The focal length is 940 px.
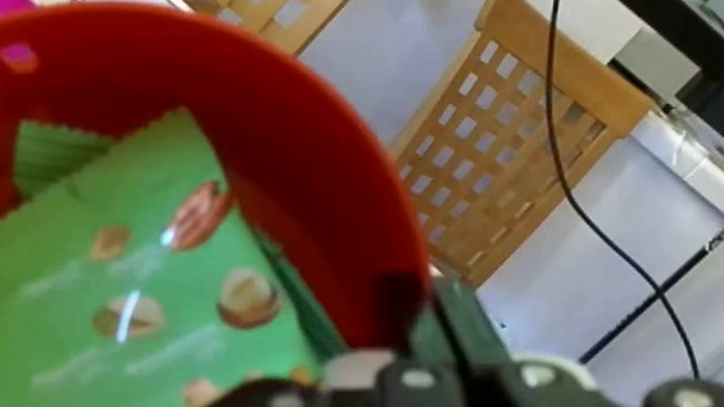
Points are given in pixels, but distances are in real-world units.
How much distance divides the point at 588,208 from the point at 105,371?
2.043 m

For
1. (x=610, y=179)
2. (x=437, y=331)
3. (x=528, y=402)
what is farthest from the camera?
(x=610, y=179)

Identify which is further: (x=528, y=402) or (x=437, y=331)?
(x=437, y=331)

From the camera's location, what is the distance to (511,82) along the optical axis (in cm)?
177.7

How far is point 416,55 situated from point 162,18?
172.3cm

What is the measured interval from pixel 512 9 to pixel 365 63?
306 mm

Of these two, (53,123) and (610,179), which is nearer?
(53,123)

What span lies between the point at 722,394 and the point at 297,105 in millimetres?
87

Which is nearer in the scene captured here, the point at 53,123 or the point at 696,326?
the point at 53,123

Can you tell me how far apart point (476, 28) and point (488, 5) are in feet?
0.147

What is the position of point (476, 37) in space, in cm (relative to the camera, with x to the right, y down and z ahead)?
(20.1, -29.5, 172.5)

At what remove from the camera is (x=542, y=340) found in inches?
86.88

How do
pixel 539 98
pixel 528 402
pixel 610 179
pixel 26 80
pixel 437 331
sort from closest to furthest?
pixel 528 402 < pixel 437 331 < pixel 26 80 < pixel 539 98 < pixel 610 179

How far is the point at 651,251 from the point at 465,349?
81.48 inches

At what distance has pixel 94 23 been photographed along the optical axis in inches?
6.37

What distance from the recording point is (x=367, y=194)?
175mm

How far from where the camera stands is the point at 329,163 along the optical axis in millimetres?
179

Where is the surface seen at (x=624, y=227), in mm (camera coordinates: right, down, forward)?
(562, 54, 2117)

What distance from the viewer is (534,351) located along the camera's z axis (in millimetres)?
2216

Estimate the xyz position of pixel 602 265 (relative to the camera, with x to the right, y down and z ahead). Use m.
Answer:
(0.523, 0.137, 2.140)

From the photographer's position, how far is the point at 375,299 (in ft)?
0.564

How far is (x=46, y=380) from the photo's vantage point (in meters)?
0.146

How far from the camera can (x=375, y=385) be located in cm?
12.9
